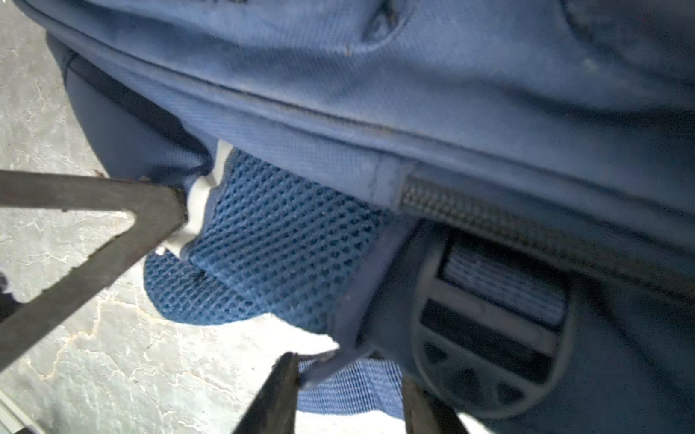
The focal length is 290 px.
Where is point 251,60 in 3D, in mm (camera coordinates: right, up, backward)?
(-24, 36, -69)

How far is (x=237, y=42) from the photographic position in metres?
0.070

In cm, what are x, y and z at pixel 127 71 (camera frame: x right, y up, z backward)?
(-7.1, 4.4, -9.2)

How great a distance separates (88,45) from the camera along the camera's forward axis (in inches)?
3.75

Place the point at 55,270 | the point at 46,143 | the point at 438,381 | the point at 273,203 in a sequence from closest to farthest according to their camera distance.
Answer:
the point at 438,381
the point at 273,203
the point at 46,143
the point at 55,270

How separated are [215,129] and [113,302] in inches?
8.28

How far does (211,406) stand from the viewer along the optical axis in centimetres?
18.9

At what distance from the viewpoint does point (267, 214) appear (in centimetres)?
8.7

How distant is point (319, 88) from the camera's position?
0.063 m

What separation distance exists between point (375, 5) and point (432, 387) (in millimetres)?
74

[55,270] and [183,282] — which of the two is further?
[55,270]

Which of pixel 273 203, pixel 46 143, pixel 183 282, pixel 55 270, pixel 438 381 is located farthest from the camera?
pixel 55 270

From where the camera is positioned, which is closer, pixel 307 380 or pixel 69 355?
pixel 307 380

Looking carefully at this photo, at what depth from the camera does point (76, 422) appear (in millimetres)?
273

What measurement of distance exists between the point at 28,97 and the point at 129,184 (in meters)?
0.237

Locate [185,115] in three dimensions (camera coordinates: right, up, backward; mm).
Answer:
(-49, 29, -86)

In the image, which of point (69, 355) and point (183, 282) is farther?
point (69, 355)

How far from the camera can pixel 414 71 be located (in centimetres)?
5.5

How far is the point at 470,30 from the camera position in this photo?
0.049m

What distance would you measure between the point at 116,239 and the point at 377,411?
0.127m

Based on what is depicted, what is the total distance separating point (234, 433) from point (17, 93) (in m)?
0.331

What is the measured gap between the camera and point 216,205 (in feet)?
0.322

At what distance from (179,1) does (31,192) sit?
0.069m
